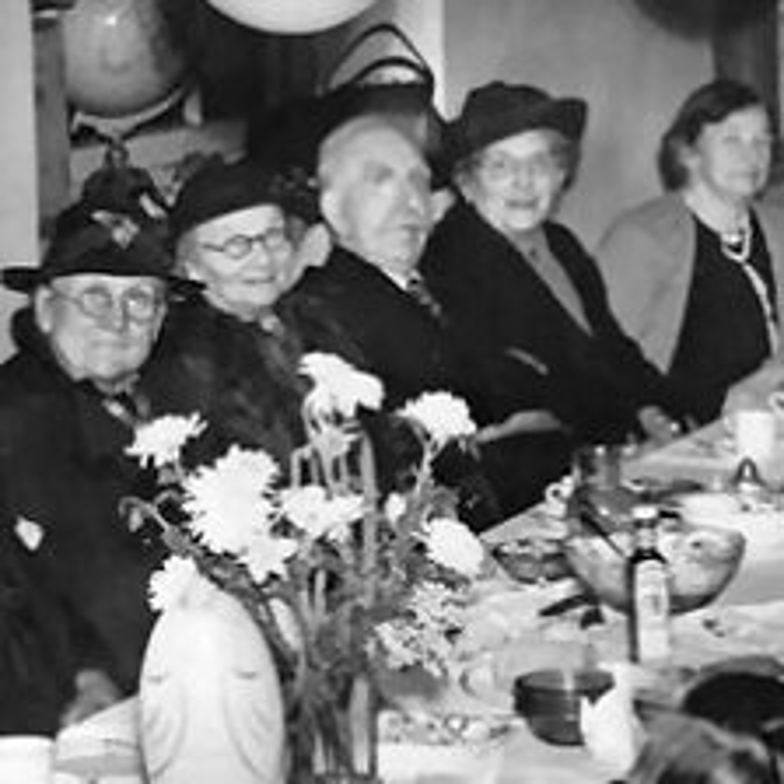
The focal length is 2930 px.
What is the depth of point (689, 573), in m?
4.066
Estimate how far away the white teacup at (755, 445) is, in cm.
503.9
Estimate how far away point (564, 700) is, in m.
3.506
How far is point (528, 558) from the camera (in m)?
4.375
